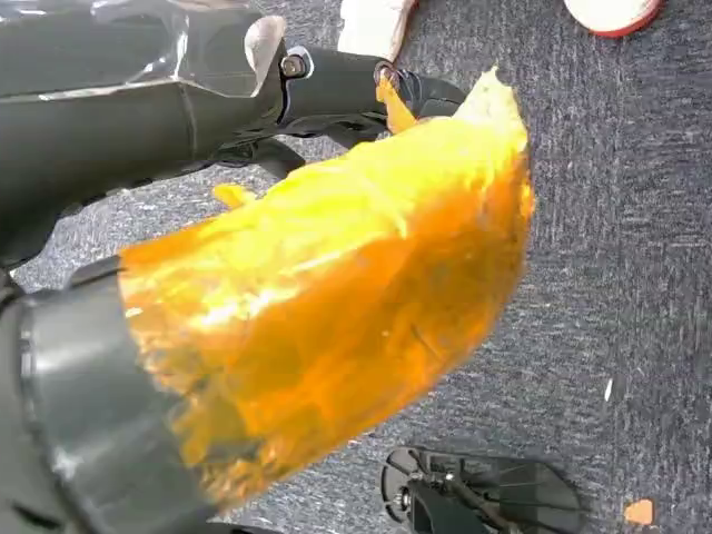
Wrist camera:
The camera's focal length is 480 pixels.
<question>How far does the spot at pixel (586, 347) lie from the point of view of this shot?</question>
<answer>50.0 cm</answer>
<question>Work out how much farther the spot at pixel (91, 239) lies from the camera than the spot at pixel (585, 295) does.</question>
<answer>41.4 cm</answer>
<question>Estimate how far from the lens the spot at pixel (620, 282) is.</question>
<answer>49.5 cm</answer>
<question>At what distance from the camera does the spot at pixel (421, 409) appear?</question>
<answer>57.9 cm</answer>
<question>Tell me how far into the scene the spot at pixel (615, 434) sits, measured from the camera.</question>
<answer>47.3 cm</answer>
